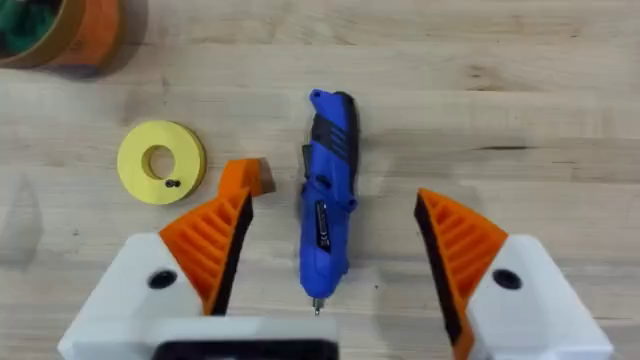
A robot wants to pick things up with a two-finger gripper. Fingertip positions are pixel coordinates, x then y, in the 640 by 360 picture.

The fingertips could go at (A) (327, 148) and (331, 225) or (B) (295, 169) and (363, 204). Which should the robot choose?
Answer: B

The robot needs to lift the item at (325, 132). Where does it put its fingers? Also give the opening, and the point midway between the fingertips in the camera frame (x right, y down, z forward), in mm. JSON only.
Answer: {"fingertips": [[292, 191], [367, 192]], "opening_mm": 77, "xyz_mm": [6, 18, 374]}

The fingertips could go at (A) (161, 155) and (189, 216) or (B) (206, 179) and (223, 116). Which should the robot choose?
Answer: A

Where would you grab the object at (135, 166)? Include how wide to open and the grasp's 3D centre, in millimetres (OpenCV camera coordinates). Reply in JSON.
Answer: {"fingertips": [[164, 111], [164, 160]], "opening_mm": 52, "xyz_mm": [-170, -41, 391]}

